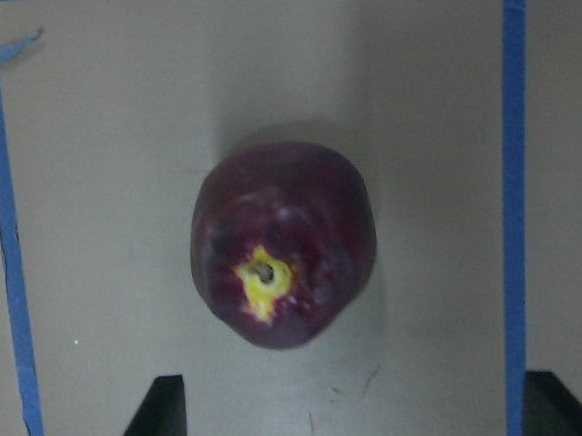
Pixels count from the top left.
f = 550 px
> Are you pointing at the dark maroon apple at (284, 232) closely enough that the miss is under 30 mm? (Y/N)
N
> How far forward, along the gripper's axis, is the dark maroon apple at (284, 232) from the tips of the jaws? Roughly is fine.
44 mm
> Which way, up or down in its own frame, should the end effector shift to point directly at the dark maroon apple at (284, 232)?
up
